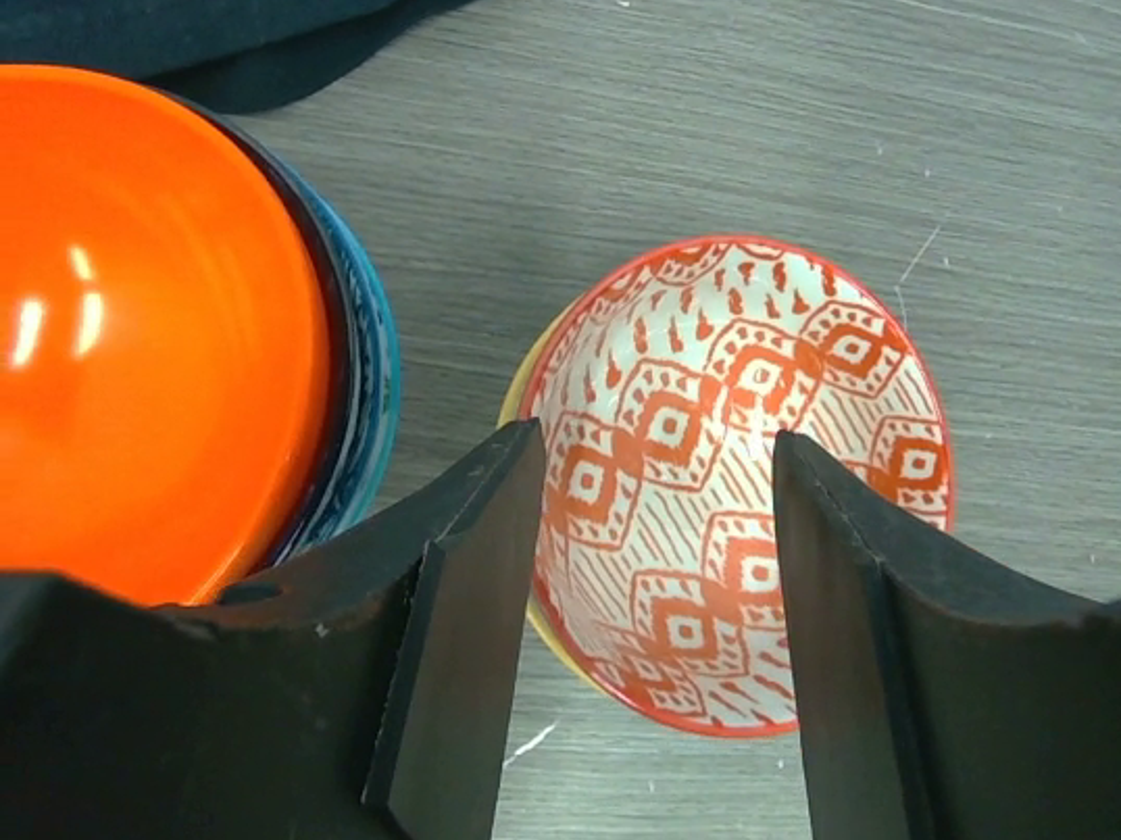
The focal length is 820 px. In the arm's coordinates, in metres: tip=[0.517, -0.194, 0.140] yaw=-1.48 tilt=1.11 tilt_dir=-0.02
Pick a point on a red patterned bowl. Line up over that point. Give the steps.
Red patterned bowl: pixel (719, 342)
Where the gripper would land: (598, 471)
Gap right in the image ≈ 0.031 m
Gap up in the image ≈ 0.035 m
Image right, in the arm's axes = (cos(yaw), sin(yaw)) = (cos(-1.48), sin(-1.48)) = (0.091, -0.996)
Image up, in the arm's axes = (-sin(yaw), cos(yaw)) = (0.996, 0.091)
Move = gap right × image right + gap up × image up = 0.031 × (0.091, -0.996) + 0.035 × (0.996, 0.091) = (0.038, -0.028) m
New position = tip + move = (0.517, -0.194) + (0.038, -0.028) = (0.555, -0.222) m
Length of the move = √(0.038² + (-0.028)²) = 0.047 m
Already lined up (within 0.02 m)? 0.047 ≥ 0.02, so no
